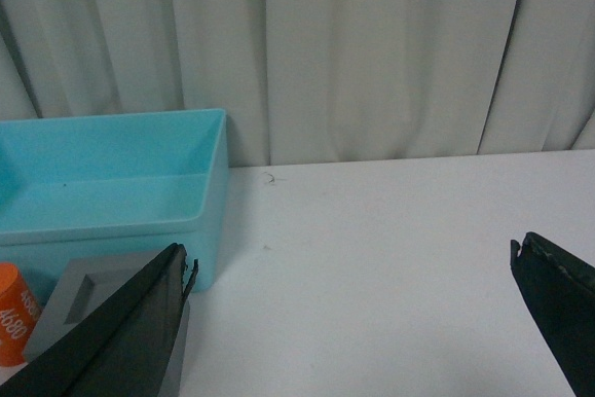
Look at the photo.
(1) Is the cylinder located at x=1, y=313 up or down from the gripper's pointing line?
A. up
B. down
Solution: B.
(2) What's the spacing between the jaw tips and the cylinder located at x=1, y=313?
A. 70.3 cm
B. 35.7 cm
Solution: B.
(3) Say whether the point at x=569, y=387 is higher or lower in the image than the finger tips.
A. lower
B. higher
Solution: A.
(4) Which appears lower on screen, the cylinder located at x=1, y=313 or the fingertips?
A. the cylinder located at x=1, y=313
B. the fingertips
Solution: A.
